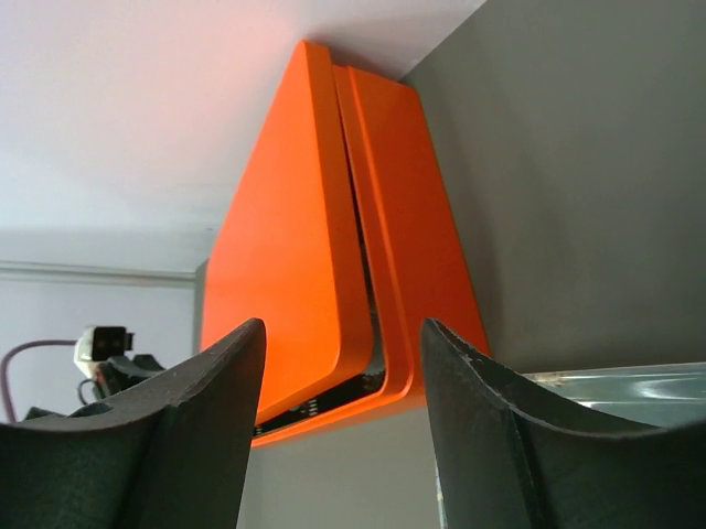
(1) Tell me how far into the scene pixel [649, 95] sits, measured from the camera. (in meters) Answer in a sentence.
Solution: The camera sees pixel [649, 95] at a depth of 0.156 meters.
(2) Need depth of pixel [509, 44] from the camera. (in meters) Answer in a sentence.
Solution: Relative to the camera, pixel [509, 44] sits at a depth of 0.215 meters.
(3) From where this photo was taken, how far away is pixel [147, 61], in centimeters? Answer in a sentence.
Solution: The estimated depth of pixel [147, 61] from the camera is 27.7 centimeters.
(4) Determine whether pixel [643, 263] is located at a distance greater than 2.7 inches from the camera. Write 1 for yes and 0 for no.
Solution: 1
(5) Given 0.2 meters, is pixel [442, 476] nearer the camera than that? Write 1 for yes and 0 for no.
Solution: 1
